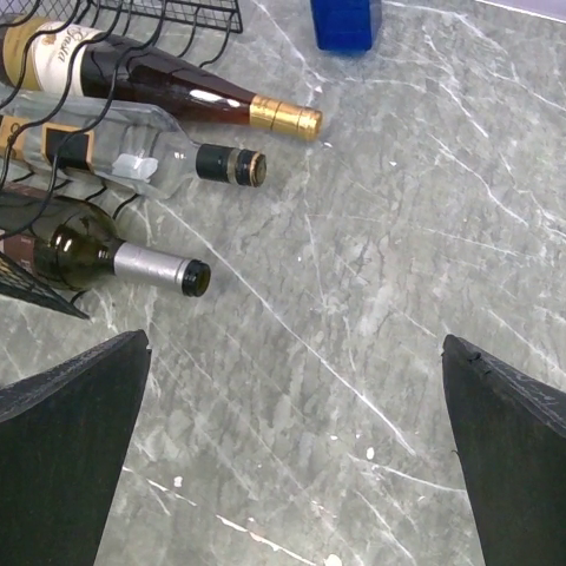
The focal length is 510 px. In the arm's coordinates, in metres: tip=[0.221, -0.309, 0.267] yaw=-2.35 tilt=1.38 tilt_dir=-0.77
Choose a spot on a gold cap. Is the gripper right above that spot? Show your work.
Gold cap: pixel (280, 117)
Going straight down, the gripper lands at: (322, 473)
Error right in the image ~ -0.037 m
Error up in the image ~ 0.297 m
Image right, in the arm's axes = (cos(yaw), sin(yaw)) = (cos(-2.35), sin(-2.35)) = (-0.703, -0.711)
Image up, in the arm's axes = (-sin(yaw), cos(yaw)) = (0.711, -0.703)
Move = error right * image right + error up * image up = -0.037 * (-0.703, -0.711) + 0.297 * (0.711, -0.703) = (0.237, -0.182) m
Target = tip + move = (0.221, -0.309) + (0.237, -0.182) = (0.458, -0.491) m
Distance to move = sqrt(0.237**2 + (-0.182)**2) = 0.299 m
Lined up (within 0.02 m)? 0.299 >= 0.02, so no
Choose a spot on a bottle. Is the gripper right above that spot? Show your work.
Bottle: pixel (160, 81)
Going straight down, the gripper lands at: (322, 473)
Error right in the image ~ -0.146 m
Error up in the image ~ 0.329 m
Image right, in the arm's axes = (cos(yaw), sin(yaw)) = (cos(-2.35), sin(-2.35)) = (-0.703, -0.711)
Image up, in the arm's axes = (-sin(yaw), cos(yaw)) = (0.711, -0.703)
Move = error right * image right + error up * image up = -0.146 * (-0.703, -0.711) + 0.329 * (0.711, -0.703) = (0.337, -0.127) m
Target = tip + move = (0.221, -0.309) + (0.337, -0.127) = (0.558, -0.436) m
Distance to move = sqrt(0.337**2 + (-0.127)**2) = 0.360 m
Lined up (within 0.02 m)? 0.360 >= 0.02, so no
